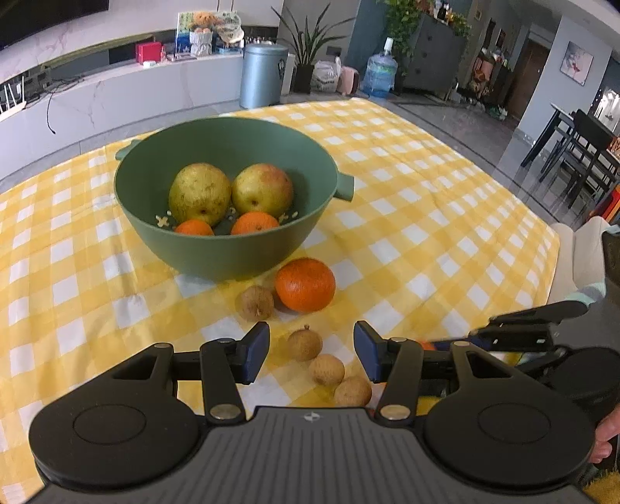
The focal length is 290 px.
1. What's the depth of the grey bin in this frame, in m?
I'd say 1.37m.
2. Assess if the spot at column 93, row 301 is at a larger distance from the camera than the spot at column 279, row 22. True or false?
false
